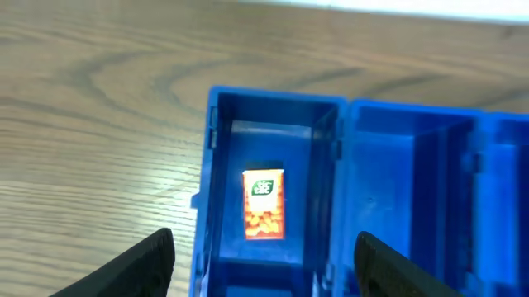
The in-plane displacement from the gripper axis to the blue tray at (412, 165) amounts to 5 in to the right and 2 in down.
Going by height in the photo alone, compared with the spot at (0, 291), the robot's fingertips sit higher.
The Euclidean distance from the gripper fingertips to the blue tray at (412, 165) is 9 in.
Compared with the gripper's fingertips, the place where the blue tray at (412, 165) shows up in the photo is higher.
